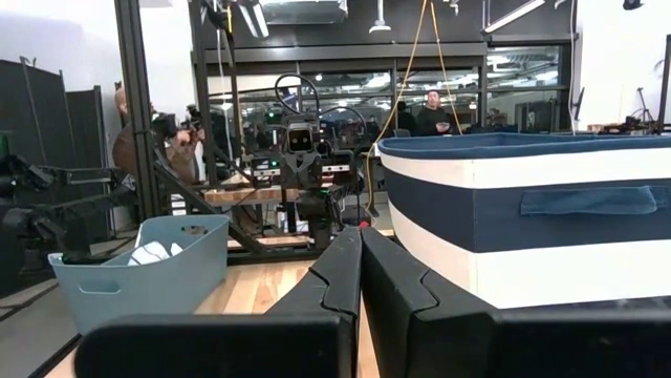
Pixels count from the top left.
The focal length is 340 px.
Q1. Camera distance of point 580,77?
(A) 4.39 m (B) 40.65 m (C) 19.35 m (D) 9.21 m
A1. A

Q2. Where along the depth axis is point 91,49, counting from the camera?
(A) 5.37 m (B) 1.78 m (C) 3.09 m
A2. C

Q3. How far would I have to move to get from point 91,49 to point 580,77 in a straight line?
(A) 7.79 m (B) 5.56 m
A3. B

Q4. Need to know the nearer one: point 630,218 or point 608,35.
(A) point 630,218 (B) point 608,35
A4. A

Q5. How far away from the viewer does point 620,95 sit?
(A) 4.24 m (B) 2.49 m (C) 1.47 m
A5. A

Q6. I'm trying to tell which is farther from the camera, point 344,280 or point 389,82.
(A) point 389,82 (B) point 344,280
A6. A

